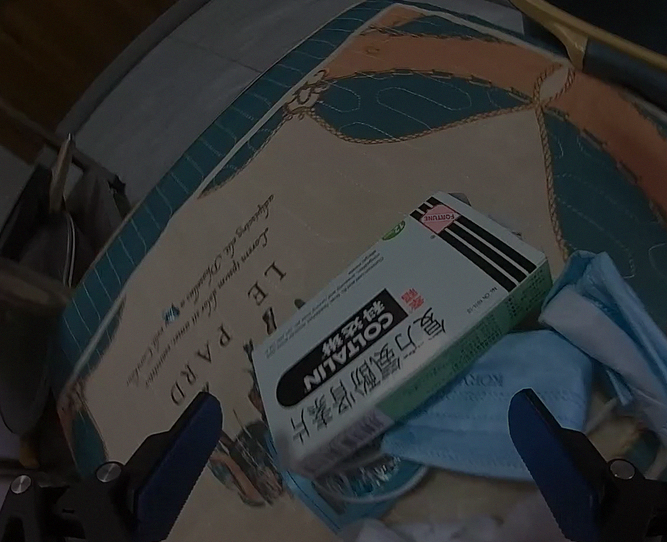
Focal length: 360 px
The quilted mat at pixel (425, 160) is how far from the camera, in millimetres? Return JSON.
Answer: {"result_mm": 192}
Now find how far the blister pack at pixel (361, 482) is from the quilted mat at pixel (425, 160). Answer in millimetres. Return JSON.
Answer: {"result_mm": 168}
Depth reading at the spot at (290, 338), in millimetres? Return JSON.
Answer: {"result_mm": 160}
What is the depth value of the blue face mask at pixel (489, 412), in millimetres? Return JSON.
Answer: {"result_mm": 110}
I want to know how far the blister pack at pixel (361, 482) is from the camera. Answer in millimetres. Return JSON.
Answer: {"result_mm": 132}
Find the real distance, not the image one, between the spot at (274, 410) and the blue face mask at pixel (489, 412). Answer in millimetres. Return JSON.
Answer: {"result_mm": 85}
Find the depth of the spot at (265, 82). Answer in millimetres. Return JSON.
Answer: {"result_mm": 273}
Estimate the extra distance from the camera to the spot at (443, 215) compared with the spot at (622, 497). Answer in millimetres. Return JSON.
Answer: {"result_mm": 109}
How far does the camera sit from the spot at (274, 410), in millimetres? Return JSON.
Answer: {"result_mm": 139}
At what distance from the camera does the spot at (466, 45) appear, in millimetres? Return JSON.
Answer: {"result_mm": 211}
